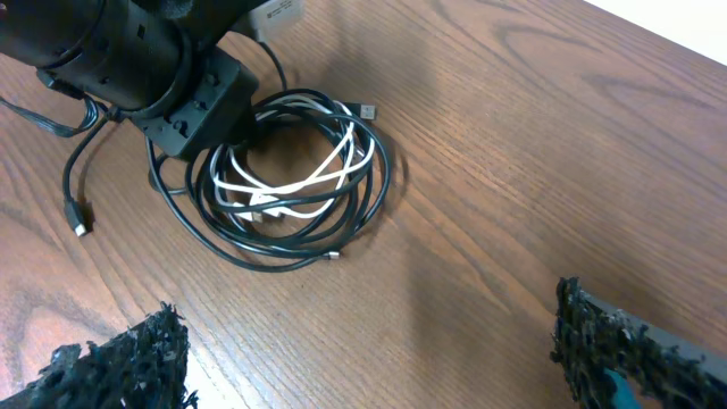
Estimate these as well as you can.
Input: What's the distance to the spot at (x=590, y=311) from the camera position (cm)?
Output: about 8 centimeters
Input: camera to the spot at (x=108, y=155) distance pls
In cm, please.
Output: about 31 centimeters
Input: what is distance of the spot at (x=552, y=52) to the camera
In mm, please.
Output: about 370 millimeters
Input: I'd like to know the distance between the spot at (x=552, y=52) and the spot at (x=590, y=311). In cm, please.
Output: about 37 centimeters
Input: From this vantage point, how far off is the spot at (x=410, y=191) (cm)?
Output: about 30 centimeters
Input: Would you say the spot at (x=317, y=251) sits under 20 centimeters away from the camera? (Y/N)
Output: N
